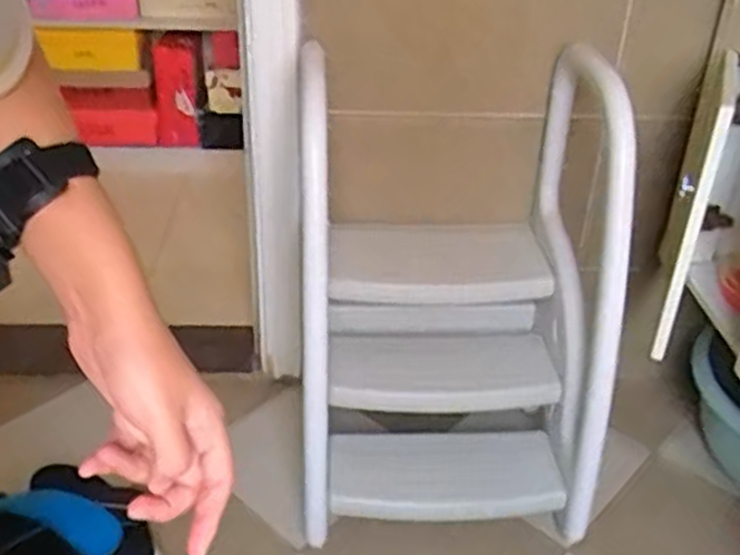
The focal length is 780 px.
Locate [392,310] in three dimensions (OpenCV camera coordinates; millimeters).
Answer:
(39, 56, 1344)

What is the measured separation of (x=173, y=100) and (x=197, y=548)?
1.94 metres

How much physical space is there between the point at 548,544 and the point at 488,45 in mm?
816

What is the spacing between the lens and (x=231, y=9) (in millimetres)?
1976

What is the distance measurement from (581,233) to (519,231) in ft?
0.33

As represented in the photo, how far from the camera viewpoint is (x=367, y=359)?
1.31 m

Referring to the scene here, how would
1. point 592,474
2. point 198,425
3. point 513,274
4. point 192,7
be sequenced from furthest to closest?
1. point 192,7
2. point 513,274
3. point 592,474
4. point 198,425

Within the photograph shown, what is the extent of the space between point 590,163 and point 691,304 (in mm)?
303

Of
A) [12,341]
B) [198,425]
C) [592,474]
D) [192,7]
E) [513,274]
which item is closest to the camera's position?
[198,425]

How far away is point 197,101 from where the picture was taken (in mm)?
2274

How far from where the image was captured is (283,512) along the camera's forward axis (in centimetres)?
123.3

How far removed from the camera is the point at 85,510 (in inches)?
44.09

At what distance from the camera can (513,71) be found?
1233mm

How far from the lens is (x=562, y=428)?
1215 millimetres

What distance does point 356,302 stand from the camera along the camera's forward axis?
1.36 meters

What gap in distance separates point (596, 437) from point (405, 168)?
0.54 m

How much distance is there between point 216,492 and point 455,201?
960 mm

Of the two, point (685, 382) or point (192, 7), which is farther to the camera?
point (192, 7)

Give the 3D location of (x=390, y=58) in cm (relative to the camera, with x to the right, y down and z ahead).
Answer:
(3.3, -34.7, 123.1)

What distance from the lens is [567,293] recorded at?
1.23 meters

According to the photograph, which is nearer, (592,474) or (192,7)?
(592,474)

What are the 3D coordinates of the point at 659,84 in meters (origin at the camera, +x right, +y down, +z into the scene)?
(0.472, -0.315, 1.278)

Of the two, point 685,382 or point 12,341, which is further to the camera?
point 12,341
